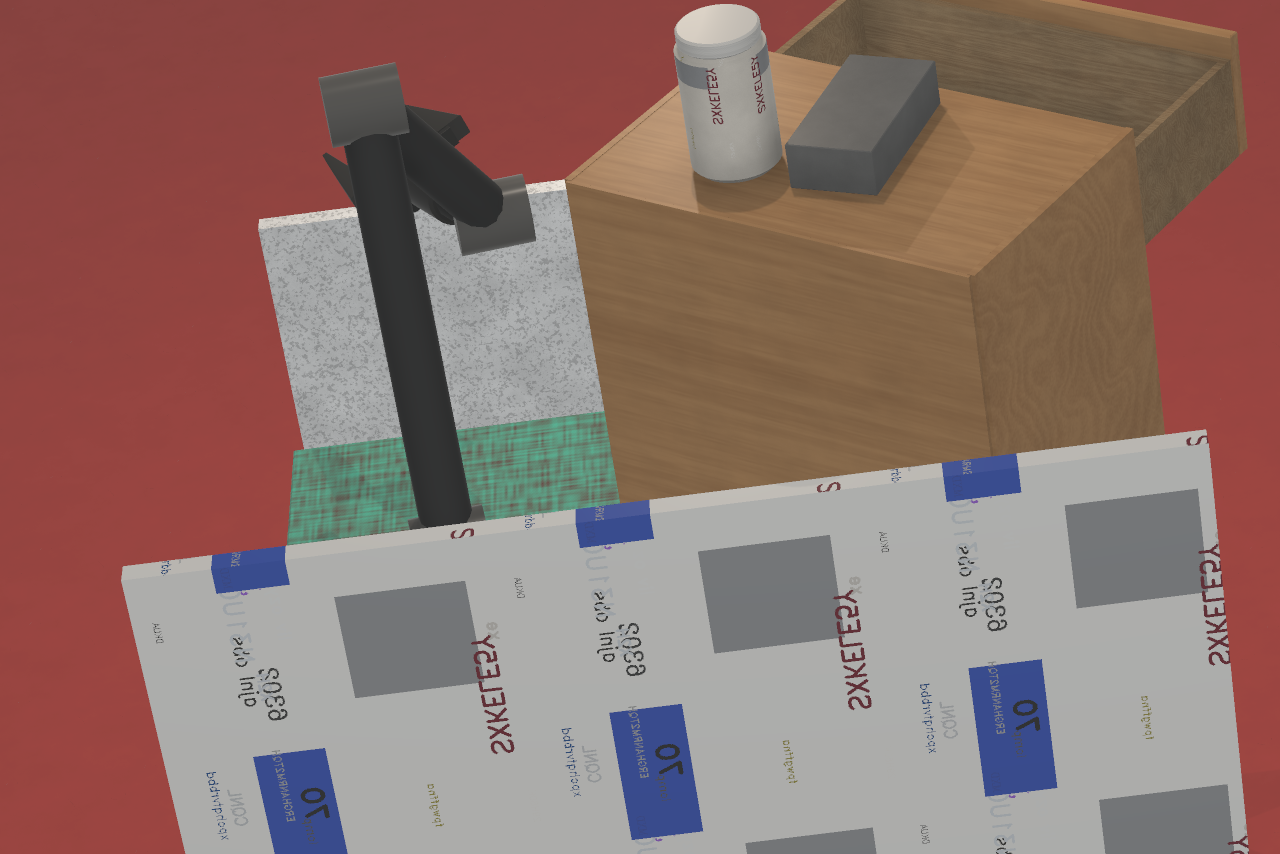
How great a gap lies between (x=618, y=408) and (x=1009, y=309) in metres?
0.434

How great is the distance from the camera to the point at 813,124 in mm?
4432

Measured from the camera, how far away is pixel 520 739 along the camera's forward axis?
13.803 ft

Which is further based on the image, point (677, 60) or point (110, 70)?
point (110, 70)

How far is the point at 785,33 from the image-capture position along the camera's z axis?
23.888 feet

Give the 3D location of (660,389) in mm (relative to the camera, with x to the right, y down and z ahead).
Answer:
(18, -33, 4563)

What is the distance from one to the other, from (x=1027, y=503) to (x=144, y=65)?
11.712ft

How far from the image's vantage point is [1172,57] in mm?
4603

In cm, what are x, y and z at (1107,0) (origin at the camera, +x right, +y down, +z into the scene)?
(64.4, -58.8, 723.0)

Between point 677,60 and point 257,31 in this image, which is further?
point 257,31

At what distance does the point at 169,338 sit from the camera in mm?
6822

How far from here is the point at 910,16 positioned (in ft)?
15.620

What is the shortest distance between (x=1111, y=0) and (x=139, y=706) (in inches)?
74.40

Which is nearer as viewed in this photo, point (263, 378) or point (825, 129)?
point (825, 129)

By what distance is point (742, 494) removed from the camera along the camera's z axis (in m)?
4.097

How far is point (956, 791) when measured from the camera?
4242 mm

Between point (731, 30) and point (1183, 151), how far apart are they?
1.413ft
